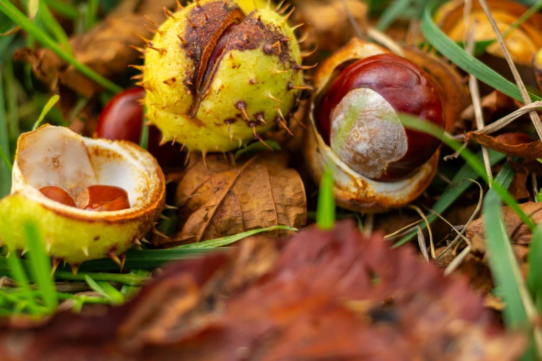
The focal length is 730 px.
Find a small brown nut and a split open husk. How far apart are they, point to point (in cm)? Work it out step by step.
Small brown nut: at (103, 198), depth ≈ 19.9 cm
Split open husk: at (342, 174), depth ≈ 21.0 cm
Difference across the image ≈ 6.6 cm
Depth difference = 21.0 - 19.9 = 1.1 cm
Distance = sqrt(difference across the image^2 + depth difference^2) = sqrt(6.6^2 + 1.1^2) = 6.7 cm
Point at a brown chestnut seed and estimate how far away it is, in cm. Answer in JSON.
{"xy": [376, 116], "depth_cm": 19.6}
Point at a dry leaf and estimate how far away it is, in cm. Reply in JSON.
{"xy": [237, 198], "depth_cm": 20.6}
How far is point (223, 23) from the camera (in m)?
0.197
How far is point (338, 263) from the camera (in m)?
0.144
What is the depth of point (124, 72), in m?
0.257
